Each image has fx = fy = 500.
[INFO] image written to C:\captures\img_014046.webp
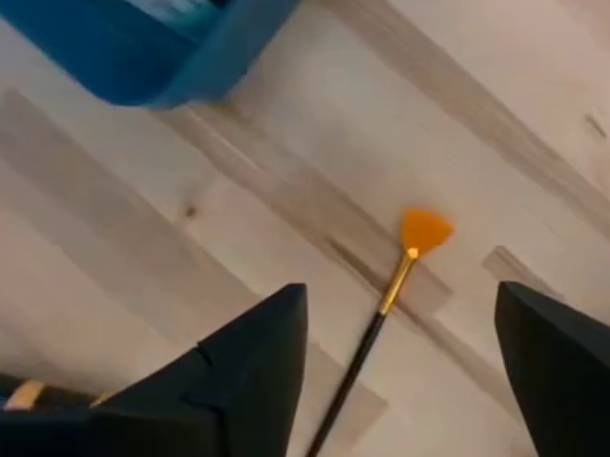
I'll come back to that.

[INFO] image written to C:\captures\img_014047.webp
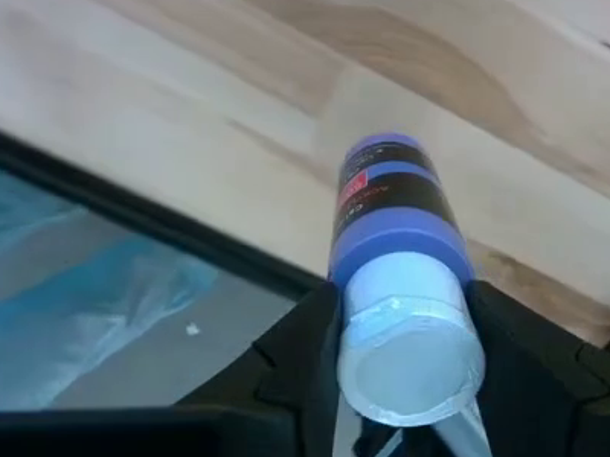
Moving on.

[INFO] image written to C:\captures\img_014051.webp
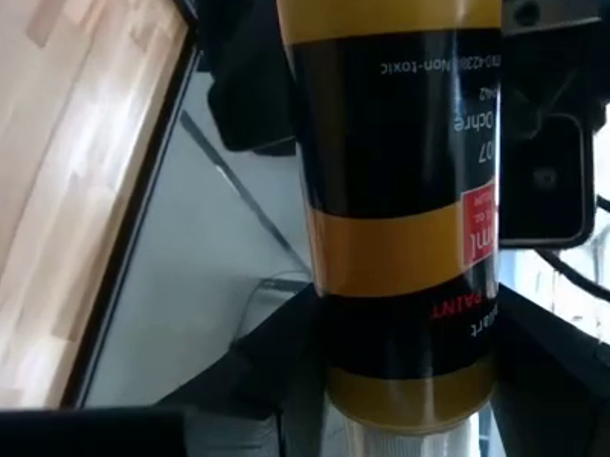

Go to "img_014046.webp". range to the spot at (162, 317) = 23.3 cm
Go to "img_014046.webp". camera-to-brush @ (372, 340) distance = 21.8 cm
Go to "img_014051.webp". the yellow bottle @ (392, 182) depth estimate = 7.2 cm
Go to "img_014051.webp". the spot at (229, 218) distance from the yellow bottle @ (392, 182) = 287.4 cm
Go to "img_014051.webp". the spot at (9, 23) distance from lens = 46.9 cm
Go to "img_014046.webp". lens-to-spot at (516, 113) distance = 19.7 cm
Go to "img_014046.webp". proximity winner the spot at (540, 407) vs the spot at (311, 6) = the spot at (540, 407)
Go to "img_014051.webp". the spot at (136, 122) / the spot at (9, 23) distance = 19.3 cm
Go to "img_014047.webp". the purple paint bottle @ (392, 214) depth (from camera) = 10.6 cm
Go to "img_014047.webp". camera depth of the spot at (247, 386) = 6.4 cm
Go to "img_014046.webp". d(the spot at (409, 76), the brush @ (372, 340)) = 11.4 cm
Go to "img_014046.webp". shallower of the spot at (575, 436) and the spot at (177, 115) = the spot at (575, 436)
